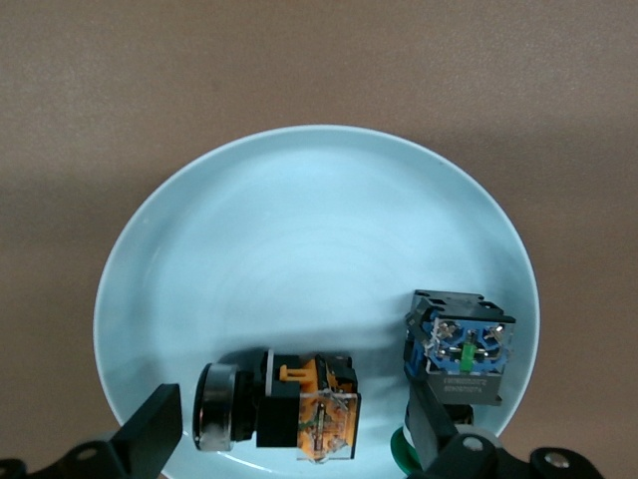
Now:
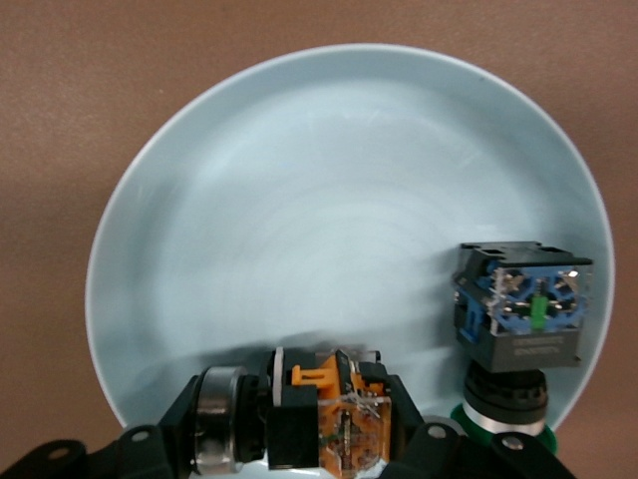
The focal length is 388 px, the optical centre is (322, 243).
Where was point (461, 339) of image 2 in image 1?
[405, 371]
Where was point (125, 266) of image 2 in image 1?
[134, 274]
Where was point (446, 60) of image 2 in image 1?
[412, 144]
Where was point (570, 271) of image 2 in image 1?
[497, 327]
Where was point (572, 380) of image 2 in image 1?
[497, 418]
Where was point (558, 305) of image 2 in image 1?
[485, 353]
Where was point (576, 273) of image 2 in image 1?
[501, 329]
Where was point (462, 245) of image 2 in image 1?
[415, 292]
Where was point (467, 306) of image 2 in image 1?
[413, 344]
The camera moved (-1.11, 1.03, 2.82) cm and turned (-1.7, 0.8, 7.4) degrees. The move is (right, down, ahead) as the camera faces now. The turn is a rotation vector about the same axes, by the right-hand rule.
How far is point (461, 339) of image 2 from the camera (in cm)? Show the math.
Same point in image 1: (405, 371)
Lens distortion: small
Without the rotation = (405, 371) rotated by (1.7, -0.8, -7.4) degrees = (414, 347)
Parallax in x = 414 - 461 = -47 px
Pixels from centre = 414 - 322 = 92 px
Depth = (focal length * move right - pixels from centre * move ahead) / parallax = (388 * (-1.11) - 92 * 2.82) / (-47) = (-430.68 - 259.44) / (-47) = -690.12 / (-47) = 14.7 cm
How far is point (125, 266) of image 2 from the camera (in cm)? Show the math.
Same point in image 1: (134, 274)
Lens distortion: small
Without the rotation = (134, 274) rotated by (1.7, -0.8, -7.4) degrees = (133, 287)
Parallax in y = 287 - 266 = 21 px
Pixels from centre = 287 - 243 = 44 px
Depth = (focal length * move down - pixels from centre * move ahead) / parallax = (388 * 1.03 - 44 * 2.82) / 21 = (399.64 - 124.08) / 21 = 275.56 / 21 = 13.1 cm
